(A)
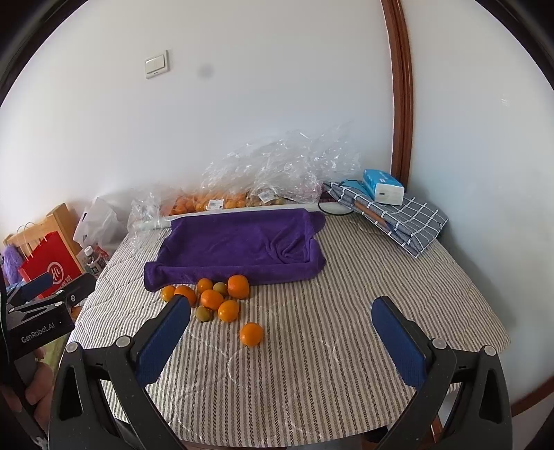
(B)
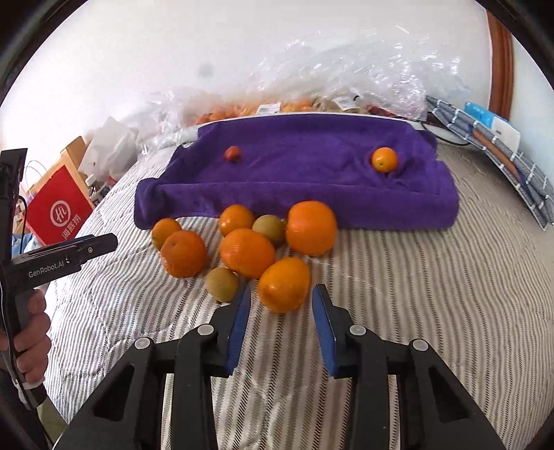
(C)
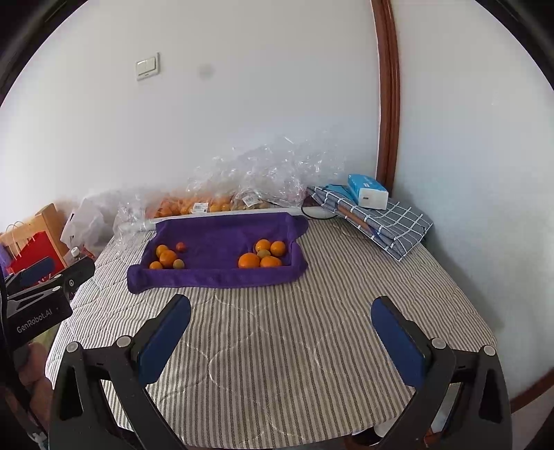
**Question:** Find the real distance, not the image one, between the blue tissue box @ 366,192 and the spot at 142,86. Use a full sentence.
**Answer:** The distance separating the blue tissue box @ 366,192 and the spot at 142,86 is roughly 78.1 cm.

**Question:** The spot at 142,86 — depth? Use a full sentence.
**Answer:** In camera coordinates, the spot at 142,86 has a depth of 45.6 cm.

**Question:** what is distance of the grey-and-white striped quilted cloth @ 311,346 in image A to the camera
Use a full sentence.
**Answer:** The distance from the camera to the grey-and-white striped quilted cloth @ 311,346 in image A comes out to 28.0 cm.

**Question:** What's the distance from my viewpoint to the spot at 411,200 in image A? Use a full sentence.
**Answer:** The spot at 411,200 in image A is at a depth of 55.3 cm.

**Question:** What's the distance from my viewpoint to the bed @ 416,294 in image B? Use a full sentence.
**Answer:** From the lens, the bed @ 416,294 in image B is about 13.2 cm away.

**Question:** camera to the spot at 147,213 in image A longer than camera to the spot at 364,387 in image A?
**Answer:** Yes

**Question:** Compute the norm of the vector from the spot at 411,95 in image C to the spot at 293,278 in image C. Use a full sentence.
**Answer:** Measured in 3D, the distance from the spot at 411,95 in image C to the spot at 293,278 in image C is 66.3 cm.

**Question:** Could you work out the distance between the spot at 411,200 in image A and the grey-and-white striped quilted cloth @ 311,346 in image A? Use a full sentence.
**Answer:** A string stretched from the spot at 411,200 in image A to the grey-and-white striped quilted cloth @ 311,346 in image A would measure 51.7 cm.

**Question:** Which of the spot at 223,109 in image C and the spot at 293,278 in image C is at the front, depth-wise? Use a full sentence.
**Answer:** From the camera's viewpoint, the closer of the spot at 223,109 in image C and the spot at 293,278 in image C is the spot at 293,278 in image C.

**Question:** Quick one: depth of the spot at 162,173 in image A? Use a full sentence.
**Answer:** The depth of the spot at 162,173 in image A is 64.0 cm.

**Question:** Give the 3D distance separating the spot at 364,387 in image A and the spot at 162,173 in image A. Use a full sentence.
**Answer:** The Euclidean distance from the spot at 364,387 in image A to the spot at 162,173 in image A measures 79.3 cm.

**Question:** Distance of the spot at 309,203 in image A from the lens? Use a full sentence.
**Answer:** The spot at 309,203 in image A sits 57.0 cm from the camera.

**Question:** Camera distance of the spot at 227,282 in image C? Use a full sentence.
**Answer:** In camera coordinates, the spot at 227,282 in image C has a depth of 37.8 cm.

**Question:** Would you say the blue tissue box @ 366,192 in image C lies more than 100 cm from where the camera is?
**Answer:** No

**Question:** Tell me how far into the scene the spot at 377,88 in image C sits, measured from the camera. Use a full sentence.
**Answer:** The picture puts the spot at 377,88 in image C at a depth of 56.4 cm.

